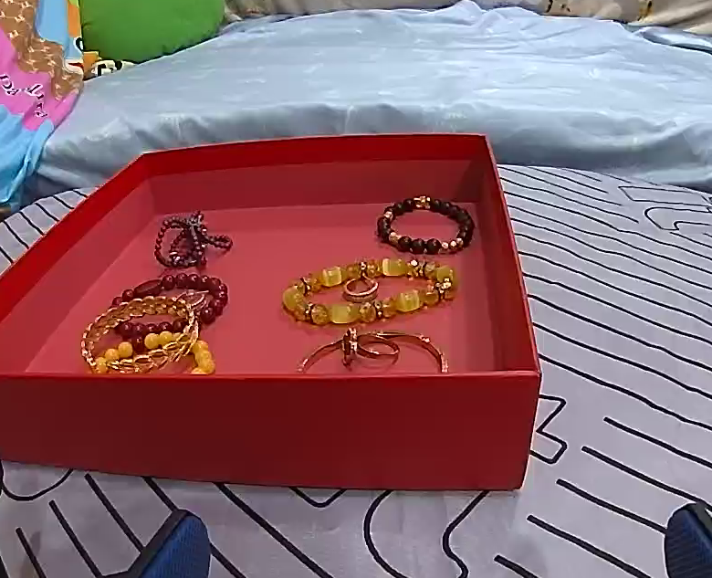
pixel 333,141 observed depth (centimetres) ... 36.0
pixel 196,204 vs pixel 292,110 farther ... pixel 292,110
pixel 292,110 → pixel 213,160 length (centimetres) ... 16.2
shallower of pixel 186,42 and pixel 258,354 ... pixel 258,354
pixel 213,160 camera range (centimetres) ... 37.7
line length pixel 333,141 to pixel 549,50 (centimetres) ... 63.1
